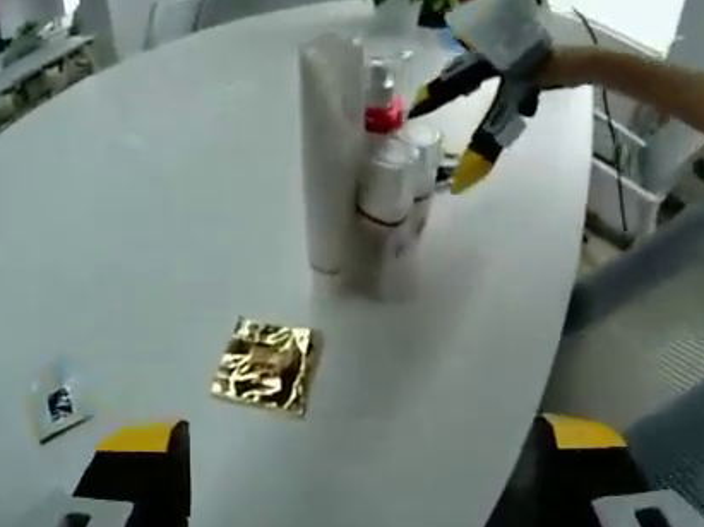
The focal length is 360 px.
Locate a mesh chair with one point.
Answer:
[699, 344]

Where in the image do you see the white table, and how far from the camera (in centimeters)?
(108, 190), 35.8 centimeters

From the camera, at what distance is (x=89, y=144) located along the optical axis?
0.438 m

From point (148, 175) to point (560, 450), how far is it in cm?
45.1

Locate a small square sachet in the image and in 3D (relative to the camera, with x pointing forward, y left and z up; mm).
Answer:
(57,404), at (191, 223, -106)

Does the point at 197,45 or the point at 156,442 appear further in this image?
the point at 197,45

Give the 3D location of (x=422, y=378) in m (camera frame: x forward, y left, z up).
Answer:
(0.233, -0.047, -0.077)

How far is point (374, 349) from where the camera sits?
0.808 feet

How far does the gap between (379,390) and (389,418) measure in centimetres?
2.0

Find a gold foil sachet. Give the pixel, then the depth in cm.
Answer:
[264, 365], 23.3 cm

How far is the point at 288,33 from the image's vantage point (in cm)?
83.7

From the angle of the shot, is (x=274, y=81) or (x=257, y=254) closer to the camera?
(x=257, y=254)

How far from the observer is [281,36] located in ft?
2.657

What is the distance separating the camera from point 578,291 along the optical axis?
0.287 meters

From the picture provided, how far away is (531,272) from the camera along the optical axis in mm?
300

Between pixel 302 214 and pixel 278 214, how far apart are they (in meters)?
0.023

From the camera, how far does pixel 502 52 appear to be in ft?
0.811

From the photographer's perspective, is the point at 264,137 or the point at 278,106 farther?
the point at 278,106

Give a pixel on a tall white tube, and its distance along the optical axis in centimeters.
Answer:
(324, 148), 17.2 centimeters

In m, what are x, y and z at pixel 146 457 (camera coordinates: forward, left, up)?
(0.075, 0.054, -0.051)

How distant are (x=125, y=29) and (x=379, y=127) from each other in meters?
2.667

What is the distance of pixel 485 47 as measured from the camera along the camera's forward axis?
0.251 meters

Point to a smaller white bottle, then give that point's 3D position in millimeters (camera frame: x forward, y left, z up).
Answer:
(389, 204), at (201, -21, 33)
